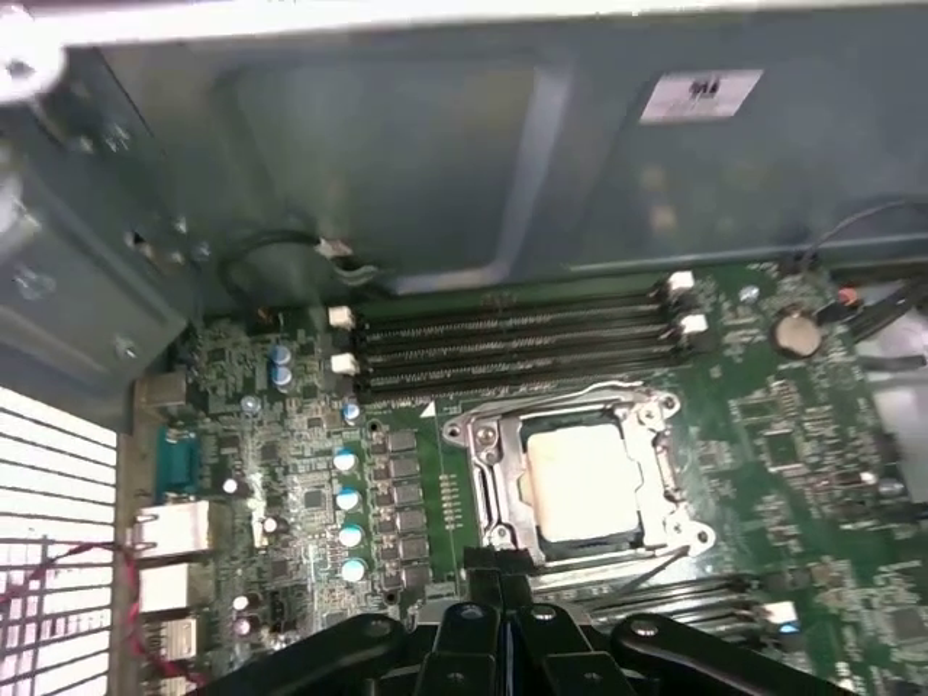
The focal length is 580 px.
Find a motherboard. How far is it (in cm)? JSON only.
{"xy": [619, 427], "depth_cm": 24.0}
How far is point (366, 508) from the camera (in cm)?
23.0
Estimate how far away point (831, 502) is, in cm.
24.2
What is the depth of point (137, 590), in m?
0.189
